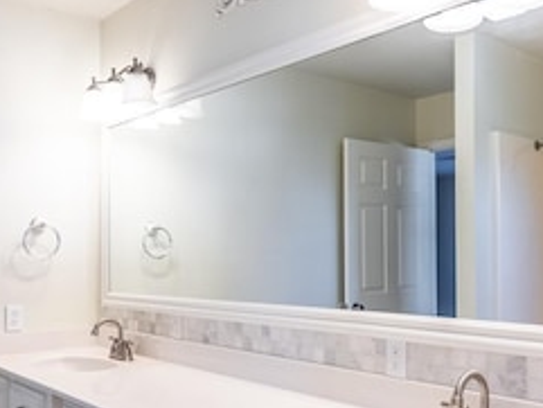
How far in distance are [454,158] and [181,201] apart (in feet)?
4.37

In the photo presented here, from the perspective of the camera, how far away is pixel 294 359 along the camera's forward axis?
2024 mm

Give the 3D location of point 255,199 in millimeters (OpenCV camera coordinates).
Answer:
(-52, -9, 2342)

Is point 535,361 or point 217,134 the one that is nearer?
point 535,361

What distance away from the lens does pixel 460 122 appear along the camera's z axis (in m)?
1.65

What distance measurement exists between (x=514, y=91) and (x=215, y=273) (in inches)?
51.7

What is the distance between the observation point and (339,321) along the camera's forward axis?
189 centimetres

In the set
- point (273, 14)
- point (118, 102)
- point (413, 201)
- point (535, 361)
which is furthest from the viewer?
point (118, 102)

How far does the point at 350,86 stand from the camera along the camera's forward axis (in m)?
1.97

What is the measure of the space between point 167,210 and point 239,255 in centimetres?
53

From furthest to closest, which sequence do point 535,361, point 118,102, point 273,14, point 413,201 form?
1. point 118,102
2. point 273,14
3. point 413,201
4. point 535,361

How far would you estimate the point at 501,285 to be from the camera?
1.51m

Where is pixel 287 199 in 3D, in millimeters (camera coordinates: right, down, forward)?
(57, -9, 2221)

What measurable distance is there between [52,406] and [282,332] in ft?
2.56

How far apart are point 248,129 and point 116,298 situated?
1.13 metres

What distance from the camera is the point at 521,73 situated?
1.54 m

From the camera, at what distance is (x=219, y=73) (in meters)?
2.44

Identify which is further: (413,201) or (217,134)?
(217,134)

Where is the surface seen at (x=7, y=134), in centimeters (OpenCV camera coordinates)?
(-114, -29, 292)

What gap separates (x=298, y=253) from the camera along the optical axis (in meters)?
2.11

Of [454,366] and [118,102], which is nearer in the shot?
[454,366]

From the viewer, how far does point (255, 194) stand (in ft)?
7.70

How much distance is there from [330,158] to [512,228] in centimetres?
68
